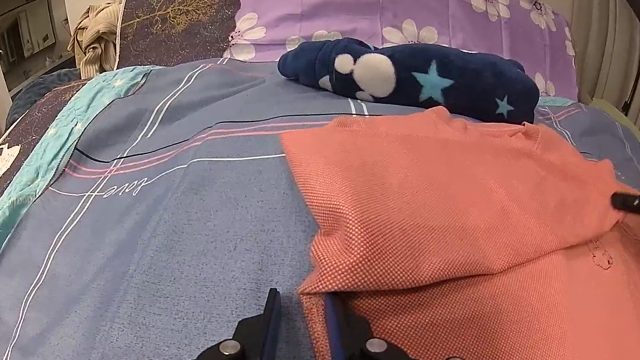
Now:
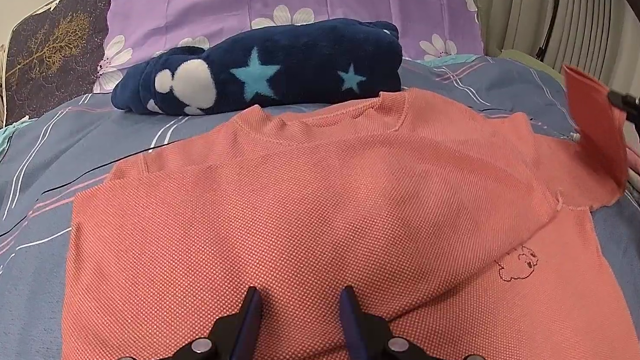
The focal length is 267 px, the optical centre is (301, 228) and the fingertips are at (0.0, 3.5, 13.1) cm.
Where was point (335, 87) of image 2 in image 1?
[491, 109]
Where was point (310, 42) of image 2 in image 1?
[477, 69]
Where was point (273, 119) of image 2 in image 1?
[455, 120]
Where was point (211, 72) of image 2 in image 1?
[394, 69]
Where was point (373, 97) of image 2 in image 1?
[515, 123]
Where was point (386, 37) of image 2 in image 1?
[528, 80]
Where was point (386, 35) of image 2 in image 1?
[529, 79]
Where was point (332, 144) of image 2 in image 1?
[504, 149]
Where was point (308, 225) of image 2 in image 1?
[500, 196]
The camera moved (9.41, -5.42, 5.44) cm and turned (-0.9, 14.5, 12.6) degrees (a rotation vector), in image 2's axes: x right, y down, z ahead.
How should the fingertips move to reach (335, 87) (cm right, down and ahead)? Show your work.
Same point in image 1: (491, 109)
Lens distortion: too large to triangulate
Estimated depth ≈ 22.8 cm
Right of the camera ≈ 3.2 cm
Down from the camera ≈ -13.4 cm
From the fingertips = (right, down, depth) − fingertips = (3.2, -13.4, 22.8) − (0.0, 3.5, 13.1) = (3.2, -16.9, 9.7) cm
If I closed now, would that point be between the fingertips? no
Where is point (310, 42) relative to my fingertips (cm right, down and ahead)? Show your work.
Same point in image 1: (477, 69)
Lens distortion: too large to triangulate
Estimated depth ≈ 21.0 cm
Right of the camera ≈ 0.8 cm
Down from the camera ≈ -17.8 cm
From the fingertips = (right, down, depth) − fingertips = (0.8, -17.8, 21.0) − (0.0, 3.5, 13.1) = (0.8, -21.3, 7.9) cm
If I closed now, would that point be between the fingertips? no
